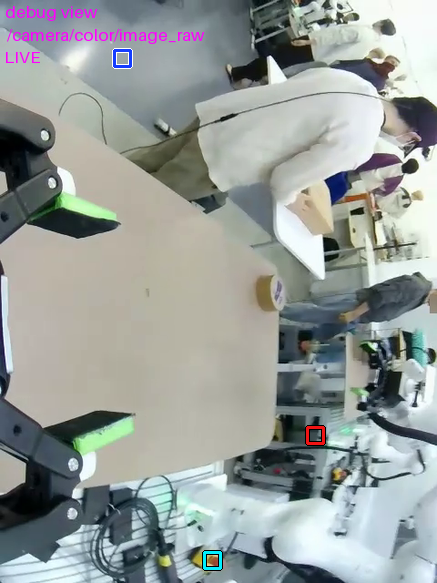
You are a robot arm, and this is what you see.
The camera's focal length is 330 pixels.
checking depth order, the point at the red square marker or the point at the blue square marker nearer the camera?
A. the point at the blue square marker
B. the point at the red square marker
A. the point at the blue square marker
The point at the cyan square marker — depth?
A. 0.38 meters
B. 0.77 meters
B. 0.77 meters
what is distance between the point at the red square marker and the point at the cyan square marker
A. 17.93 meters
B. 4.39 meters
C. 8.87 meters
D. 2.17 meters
D. 2.17 meters
